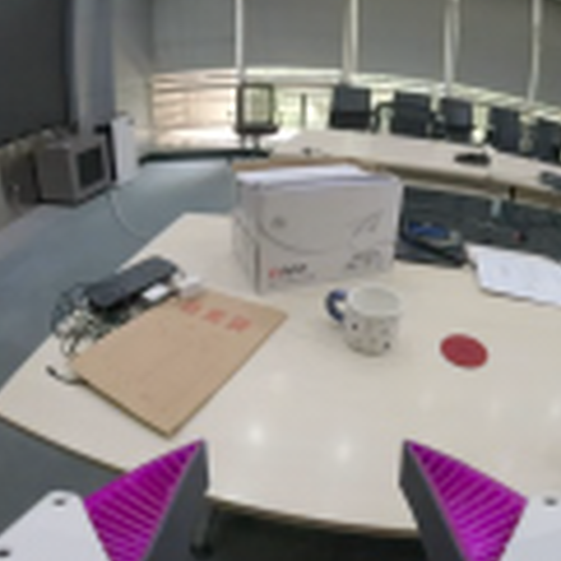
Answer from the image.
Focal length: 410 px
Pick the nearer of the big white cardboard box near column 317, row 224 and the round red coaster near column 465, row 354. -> the round red coaster
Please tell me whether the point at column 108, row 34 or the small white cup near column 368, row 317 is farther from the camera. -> the point at column 108, row 34
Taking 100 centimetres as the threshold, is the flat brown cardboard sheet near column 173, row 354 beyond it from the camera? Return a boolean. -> false
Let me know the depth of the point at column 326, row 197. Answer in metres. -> 0.758 metres
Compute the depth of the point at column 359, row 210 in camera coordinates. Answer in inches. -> 31.5 inches
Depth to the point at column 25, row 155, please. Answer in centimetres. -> 342.4 centimetres
